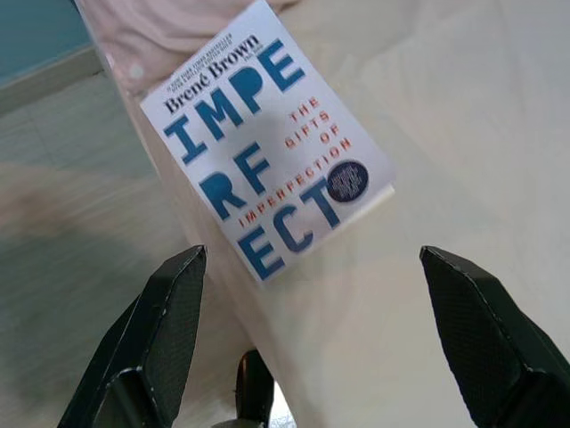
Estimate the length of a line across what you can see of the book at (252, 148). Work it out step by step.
True span ≈ 12.8 cm
Opposite edges: (196, 190), (332, 91)
Apparent span = sqrt((332 - 196)^2 + (190 - 91)^2) = 168 px
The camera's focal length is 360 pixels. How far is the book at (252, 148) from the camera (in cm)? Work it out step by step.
Depth = focal length * true span / apparent span = 360 * 12.8 / 168 = 27.4 cm
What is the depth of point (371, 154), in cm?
26.3
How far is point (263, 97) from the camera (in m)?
0.271
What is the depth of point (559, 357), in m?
0.068
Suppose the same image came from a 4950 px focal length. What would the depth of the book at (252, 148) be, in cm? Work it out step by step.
Depth = focal length * true span / apparent span = 4950 * 12.8 / 168 = 377.1 cm
